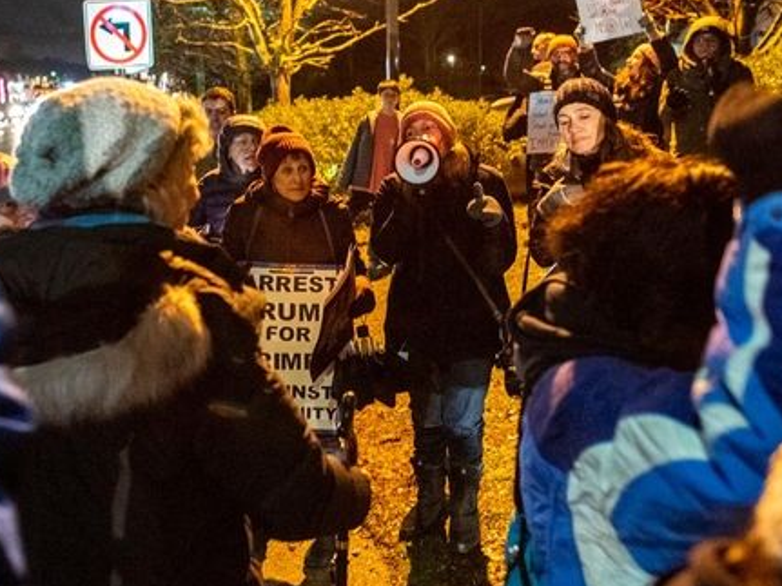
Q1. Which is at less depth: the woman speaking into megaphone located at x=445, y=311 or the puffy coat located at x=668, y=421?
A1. The puffy coat.

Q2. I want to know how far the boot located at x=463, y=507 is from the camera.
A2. 13.3 feet.

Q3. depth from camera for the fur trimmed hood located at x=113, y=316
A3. 6.2 feet.

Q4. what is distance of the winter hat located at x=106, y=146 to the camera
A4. 6.5 feet.

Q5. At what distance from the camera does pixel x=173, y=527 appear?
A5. 6.4 feet.

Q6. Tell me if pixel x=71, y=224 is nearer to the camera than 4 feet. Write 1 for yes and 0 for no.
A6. 0

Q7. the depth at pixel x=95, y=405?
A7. 6.0 feet.

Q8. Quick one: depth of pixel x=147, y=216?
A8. 6.5 feet.

